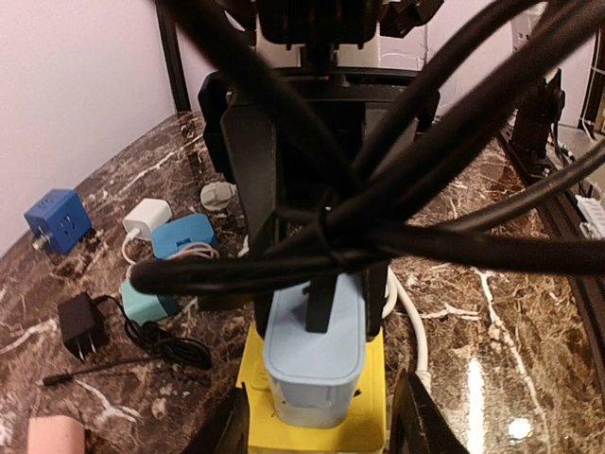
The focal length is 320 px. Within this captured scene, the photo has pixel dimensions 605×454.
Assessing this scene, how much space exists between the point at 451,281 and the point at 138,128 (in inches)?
27.36

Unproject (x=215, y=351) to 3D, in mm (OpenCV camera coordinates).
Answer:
(-60, 92, 228)

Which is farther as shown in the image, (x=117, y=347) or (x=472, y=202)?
(x=472, y=202)

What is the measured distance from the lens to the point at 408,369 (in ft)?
0.665

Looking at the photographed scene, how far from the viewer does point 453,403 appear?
0.177 metres

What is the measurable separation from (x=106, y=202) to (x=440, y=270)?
43.6 centimetres

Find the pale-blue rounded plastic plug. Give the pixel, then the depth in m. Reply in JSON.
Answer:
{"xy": [312, 363], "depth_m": 0.080}

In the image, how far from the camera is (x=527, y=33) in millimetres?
289

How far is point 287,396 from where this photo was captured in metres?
0.083

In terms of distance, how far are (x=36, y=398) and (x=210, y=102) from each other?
27.4cm

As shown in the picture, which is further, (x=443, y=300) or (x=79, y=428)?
(x=443, y=300)

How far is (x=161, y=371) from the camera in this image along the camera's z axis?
0.215m

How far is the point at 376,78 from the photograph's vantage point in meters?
0.121

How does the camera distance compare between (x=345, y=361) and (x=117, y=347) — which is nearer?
(x=345, y=361)

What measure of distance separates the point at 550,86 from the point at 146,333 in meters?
0.557

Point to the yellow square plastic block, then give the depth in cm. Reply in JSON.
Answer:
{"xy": [373, 398], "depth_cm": 10.6}

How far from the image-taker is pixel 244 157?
0.106 meters

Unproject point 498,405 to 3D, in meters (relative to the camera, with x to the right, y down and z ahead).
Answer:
(0.138, 0.120, 0.168)

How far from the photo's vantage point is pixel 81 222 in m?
0.352
